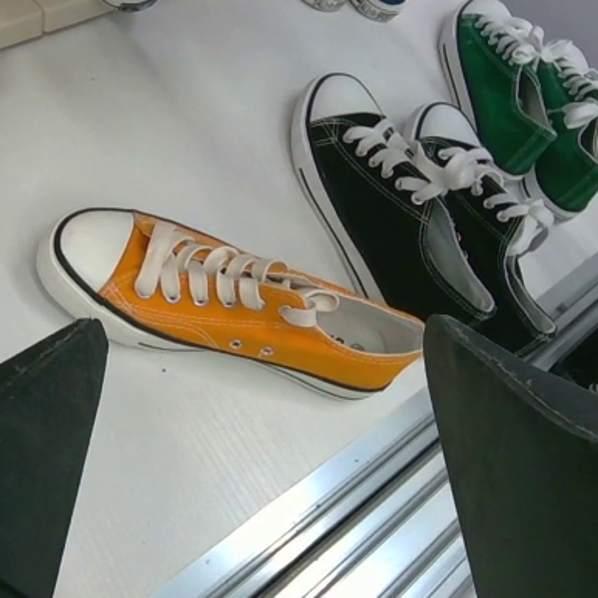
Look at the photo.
Q1. If a tracker's offset is estimated x minus true x (rightward positive), and it put the estimate on the black shoe at pixel <394, 237> when the truth was the orange shoe at pixel <166, 285>, is the offset positive or negative?
A1. positive

Q2. Moving rightward in the image from the black shoe at pixel <394, 237>, is the gripper heading away from or toward the orange shoe at pixel <166, 285>?
A2. away from

